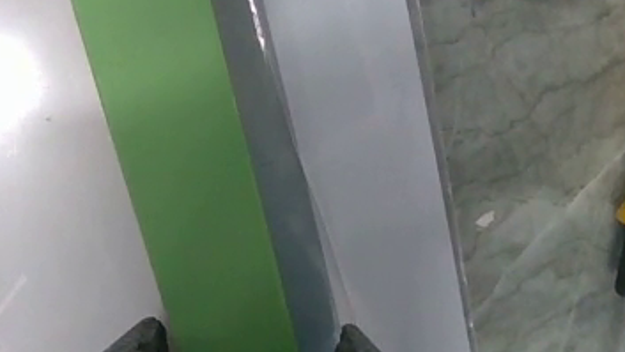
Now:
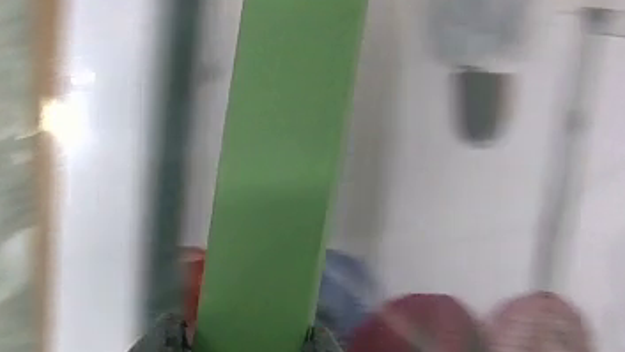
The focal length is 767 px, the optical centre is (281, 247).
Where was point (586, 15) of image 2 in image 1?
out of view
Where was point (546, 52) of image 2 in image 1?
out of view
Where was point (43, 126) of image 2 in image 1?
out of view
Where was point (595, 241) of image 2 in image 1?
out of view
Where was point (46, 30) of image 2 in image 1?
out of view
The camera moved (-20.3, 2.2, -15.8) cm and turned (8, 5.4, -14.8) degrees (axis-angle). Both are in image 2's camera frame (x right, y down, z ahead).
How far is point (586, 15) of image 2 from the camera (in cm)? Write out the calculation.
Match in image 1: out of view, so can't triangulate
Depth by eye ≈ 28.0 cm
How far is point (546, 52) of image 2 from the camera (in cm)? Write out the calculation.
Match in image 1: out of view, so can't triangulate
Depth by eye ≈ 27.9 cm
